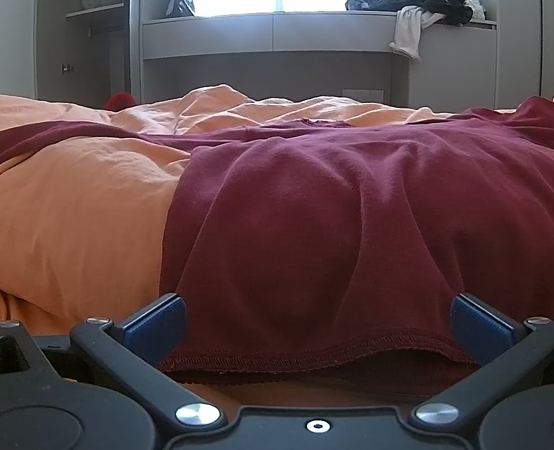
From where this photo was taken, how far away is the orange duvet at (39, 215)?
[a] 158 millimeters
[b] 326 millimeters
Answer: b
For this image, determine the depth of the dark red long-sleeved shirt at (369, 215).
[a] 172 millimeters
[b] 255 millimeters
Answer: b
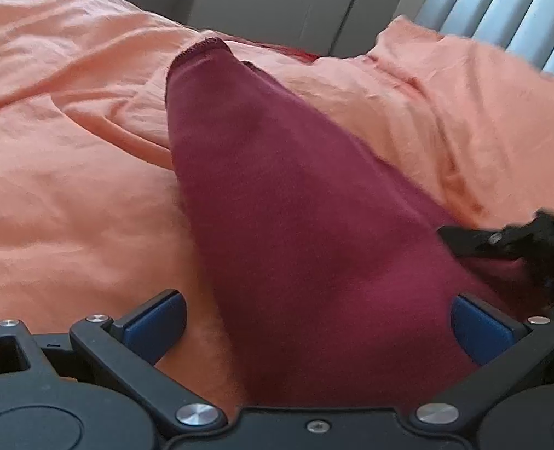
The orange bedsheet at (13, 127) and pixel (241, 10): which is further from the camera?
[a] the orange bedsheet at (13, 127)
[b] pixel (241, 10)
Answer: b
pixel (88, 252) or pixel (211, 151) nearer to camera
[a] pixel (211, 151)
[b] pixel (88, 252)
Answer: b
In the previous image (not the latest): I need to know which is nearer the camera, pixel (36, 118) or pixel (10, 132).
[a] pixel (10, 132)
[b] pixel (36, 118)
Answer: a
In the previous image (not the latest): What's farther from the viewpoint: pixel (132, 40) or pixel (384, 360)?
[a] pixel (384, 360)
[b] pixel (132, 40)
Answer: b
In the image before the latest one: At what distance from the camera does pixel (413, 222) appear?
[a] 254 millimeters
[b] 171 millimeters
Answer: a
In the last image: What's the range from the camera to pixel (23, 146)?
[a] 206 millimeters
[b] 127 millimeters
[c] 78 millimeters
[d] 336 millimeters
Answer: a
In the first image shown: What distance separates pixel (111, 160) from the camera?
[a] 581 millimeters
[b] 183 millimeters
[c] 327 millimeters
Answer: c
